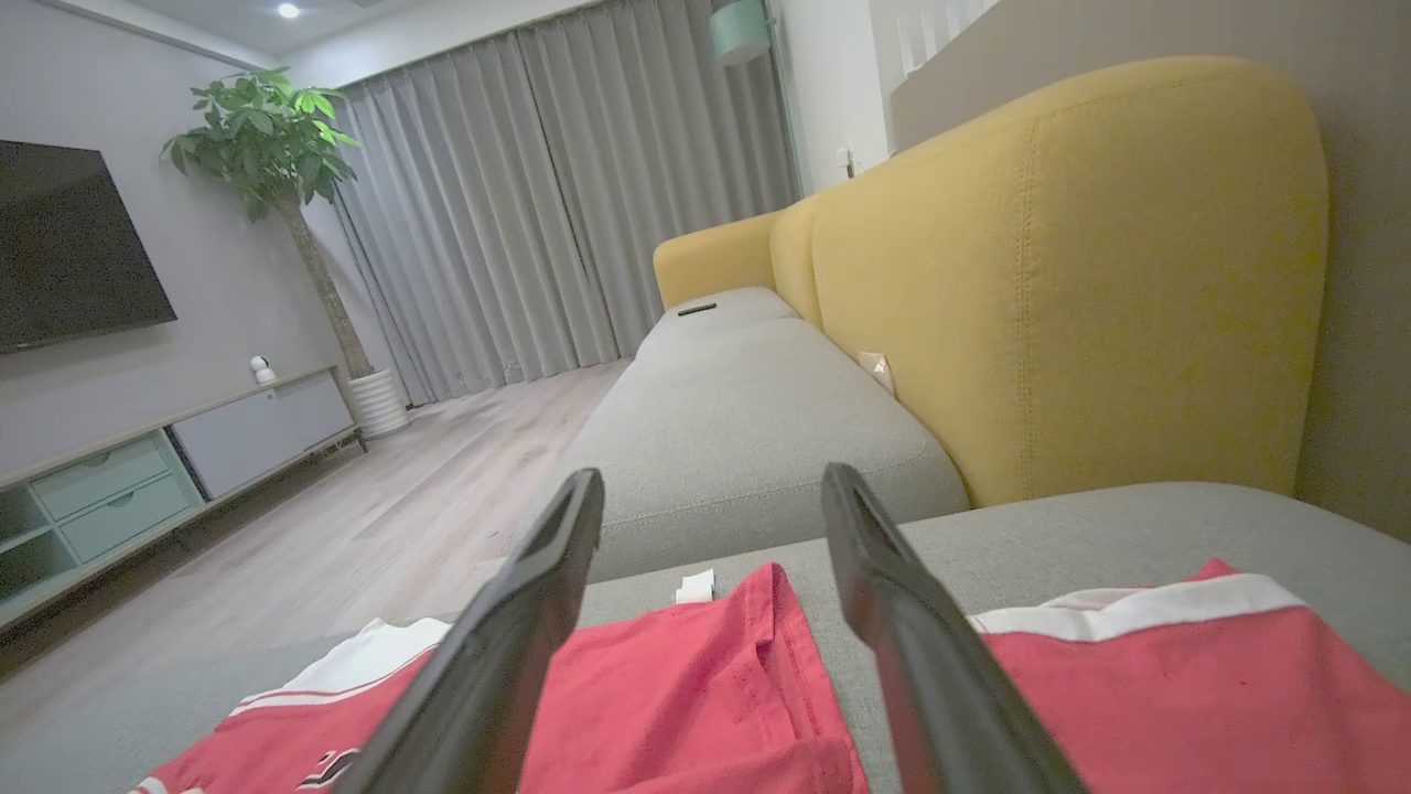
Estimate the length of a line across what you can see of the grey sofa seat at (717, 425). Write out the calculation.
True size: about 50.1 cm
Edge pixels: (563, 455), (885, 393)
Size in pixels = sqrt((885 - 563)^2 + (455 - 393)^2) = 328 px
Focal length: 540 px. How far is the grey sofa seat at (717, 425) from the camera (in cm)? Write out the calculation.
Distance = focal length * true size / size in pixels = 540 * 50.1 / 328 = 82.5 cm
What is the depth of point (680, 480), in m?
0.664
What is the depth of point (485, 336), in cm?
391.6
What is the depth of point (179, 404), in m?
2.294
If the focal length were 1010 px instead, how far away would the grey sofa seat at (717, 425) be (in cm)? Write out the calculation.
Distance = focal length * true size / size in pixels = 1010 * 50.1 / 328 = 154.3 cm
